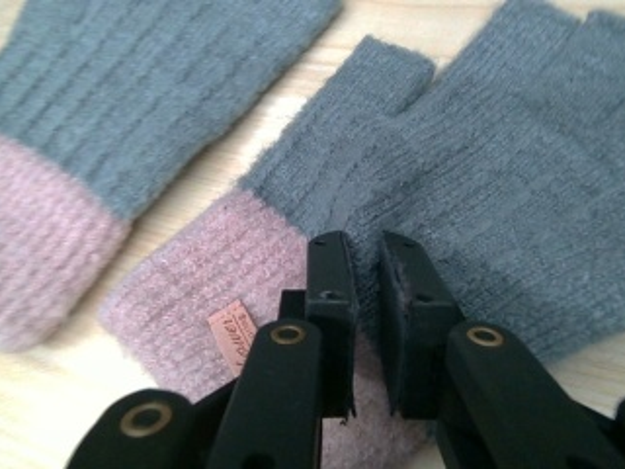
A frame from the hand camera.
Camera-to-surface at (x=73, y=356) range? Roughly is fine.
The depth is 131 millimetres.
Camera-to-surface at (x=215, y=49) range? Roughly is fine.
The depth is 138 millimetres.
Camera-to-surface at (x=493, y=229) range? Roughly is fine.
The depth is 93 millimetres.
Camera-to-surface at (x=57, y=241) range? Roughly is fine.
The depth is 123 millimetres.
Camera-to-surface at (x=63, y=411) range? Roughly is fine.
The depth is 127 millimetres.
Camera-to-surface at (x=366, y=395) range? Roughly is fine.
The depth is 90 millimetres.
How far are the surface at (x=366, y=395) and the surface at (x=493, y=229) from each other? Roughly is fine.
Best guess: 46 millimetres.
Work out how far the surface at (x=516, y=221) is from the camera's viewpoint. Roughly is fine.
About 93 millimetres.
